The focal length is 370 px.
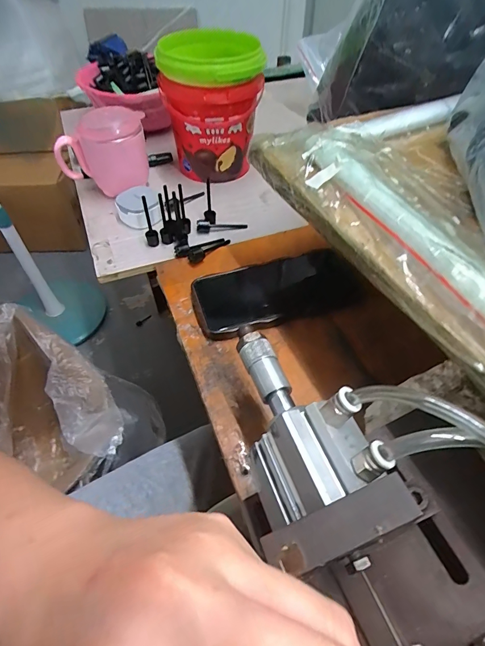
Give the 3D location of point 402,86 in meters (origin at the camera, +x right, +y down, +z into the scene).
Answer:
(0.162, -0.240, 0.375)

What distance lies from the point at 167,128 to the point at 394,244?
53.4 cm

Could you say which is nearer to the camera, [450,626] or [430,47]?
[450,626]

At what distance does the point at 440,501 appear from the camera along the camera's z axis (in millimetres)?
218

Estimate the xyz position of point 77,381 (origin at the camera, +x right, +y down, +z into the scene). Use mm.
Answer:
(-295, 104, 664)

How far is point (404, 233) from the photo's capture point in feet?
0.73

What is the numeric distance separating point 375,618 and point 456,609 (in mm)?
41

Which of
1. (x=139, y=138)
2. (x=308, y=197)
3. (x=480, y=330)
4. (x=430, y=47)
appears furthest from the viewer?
(x=139, y=138)

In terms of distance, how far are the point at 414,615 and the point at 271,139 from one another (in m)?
0.35

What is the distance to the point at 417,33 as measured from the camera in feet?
1.16

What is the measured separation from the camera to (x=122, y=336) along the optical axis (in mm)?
1255

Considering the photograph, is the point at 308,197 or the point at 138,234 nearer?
the point at 308,197

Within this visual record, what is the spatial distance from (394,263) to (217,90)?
33.9 centimetres

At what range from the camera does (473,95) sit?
296 mm

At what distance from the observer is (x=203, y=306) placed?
0.37 meters

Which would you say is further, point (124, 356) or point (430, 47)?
point (124, 356)

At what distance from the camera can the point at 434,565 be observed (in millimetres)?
201

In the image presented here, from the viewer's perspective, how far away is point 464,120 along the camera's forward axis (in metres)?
0.28

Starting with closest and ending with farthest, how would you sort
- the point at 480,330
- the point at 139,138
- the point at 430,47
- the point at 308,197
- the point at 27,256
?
the point at 480,330, the point at 308,197, the point at 430,47, the point at 139,138, the point at 27,256

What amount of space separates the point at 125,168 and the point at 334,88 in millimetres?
288

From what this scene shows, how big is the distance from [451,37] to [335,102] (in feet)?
0.41

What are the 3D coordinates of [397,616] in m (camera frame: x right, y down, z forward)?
(0.081, 0.153, 0.193)

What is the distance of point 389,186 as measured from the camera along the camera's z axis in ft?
0.84
